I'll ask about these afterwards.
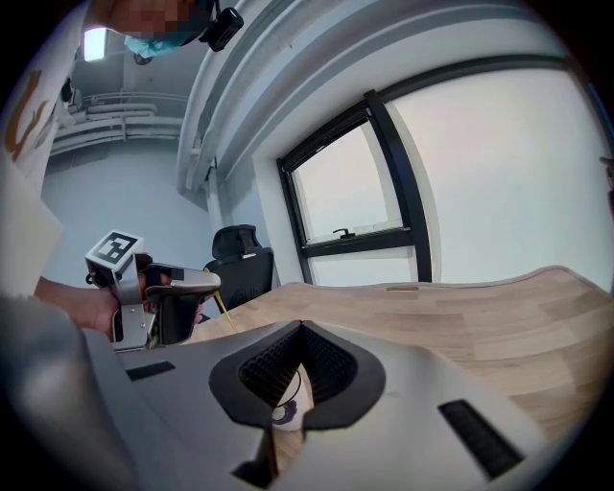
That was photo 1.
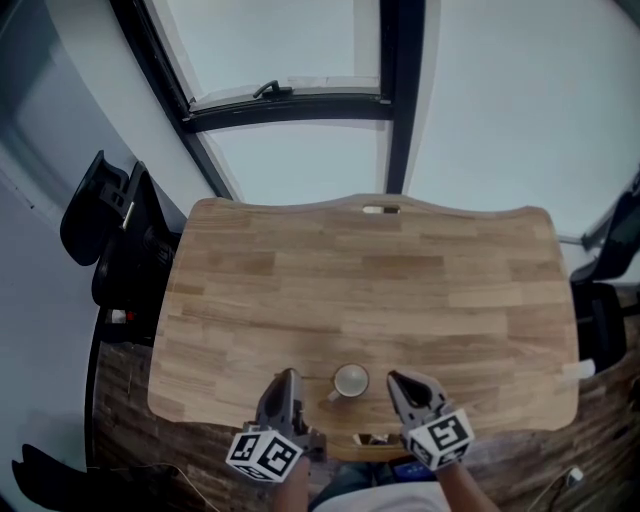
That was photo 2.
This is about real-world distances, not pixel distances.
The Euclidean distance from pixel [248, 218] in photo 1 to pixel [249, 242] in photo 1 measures 45 centimetres.
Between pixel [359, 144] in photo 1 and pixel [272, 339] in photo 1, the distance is 106 centimetres.
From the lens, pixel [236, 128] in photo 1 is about 89 centimetres away.
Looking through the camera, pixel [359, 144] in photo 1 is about 77 centimetres away.
